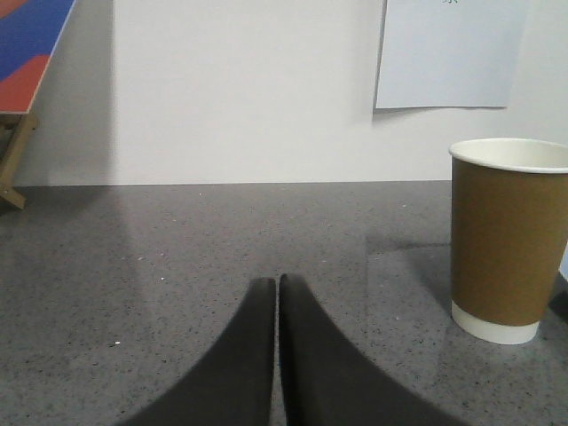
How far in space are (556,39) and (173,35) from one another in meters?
0.554

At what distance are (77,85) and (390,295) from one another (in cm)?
53.0

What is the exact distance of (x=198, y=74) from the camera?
64.2 centimetres

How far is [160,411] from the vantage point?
0.199 feet

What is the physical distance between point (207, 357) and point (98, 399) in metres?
0.228

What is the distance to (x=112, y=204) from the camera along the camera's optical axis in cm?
60.2

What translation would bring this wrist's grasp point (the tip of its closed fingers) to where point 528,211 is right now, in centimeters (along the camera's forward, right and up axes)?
(15.0, 15.5, 1.9)

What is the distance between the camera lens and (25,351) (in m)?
0.307

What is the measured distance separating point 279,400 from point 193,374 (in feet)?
0.674

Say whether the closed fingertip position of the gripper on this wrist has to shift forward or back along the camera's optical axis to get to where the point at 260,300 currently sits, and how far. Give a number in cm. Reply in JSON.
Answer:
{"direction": "back", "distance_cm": 2.2}

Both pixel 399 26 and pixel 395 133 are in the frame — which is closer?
pixel 399 26

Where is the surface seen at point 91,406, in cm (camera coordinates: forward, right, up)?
(25.7, -10.8, -12.5)

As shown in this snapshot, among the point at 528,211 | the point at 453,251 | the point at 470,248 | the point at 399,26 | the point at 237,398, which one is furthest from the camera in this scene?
the point at 399,26

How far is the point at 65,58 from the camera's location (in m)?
0.626

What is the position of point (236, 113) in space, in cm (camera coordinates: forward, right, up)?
(66.2, -5.9, 12.2)

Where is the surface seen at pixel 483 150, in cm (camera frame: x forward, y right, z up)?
(33.8, 16.0, 3.3)

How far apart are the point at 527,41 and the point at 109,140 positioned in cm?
63.6

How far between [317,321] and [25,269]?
16.57 inches

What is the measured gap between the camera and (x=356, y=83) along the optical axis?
65.2cm

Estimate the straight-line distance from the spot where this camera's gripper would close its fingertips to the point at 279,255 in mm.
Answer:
328

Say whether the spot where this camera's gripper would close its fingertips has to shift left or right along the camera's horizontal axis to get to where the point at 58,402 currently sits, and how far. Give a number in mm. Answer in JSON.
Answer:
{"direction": "left", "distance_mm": 130}

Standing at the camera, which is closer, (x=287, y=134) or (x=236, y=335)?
(x=236, y=335)

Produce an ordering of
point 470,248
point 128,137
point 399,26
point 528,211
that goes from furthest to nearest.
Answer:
point 128,137 → point 399,26 → point 470,248 → point 528,211

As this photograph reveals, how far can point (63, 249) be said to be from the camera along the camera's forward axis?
46.6 cm

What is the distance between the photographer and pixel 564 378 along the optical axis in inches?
10.81

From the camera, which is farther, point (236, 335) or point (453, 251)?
point (453, 251)

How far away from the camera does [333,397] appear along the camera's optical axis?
0.064 metres
